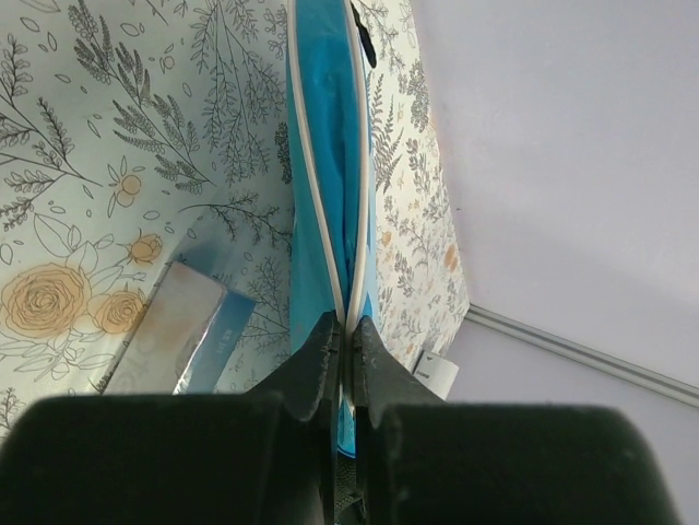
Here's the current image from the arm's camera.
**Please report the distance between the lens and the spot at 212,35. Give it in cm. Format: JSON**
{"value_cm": 23.8}

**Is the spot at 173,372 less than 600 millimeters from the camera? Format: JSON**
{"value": true}

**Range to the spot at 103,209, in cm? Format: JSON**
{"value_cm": 21.9}

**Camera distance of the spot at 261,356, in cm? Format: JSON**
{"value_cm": 36.8}

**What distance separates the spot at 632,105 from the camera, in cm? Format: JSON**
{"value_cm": 37.1}

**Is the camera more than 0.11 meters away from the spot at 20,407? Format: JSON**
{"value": true}

